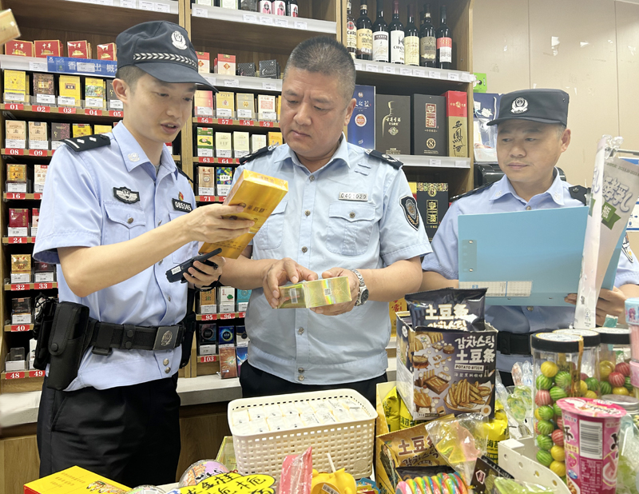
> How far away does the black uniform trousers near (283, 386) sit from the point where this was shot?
The depth is 144.3 cm.
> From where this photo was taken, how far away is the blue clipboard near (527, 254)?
Maybe 126.4 cm.
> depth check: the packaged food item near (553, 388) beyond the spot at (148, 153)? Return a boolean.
false
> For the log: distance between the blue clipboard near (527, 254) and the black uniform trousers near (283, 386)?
It comes to 62.8 cm.
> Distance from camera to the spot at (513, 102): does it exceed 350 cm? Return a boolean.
false
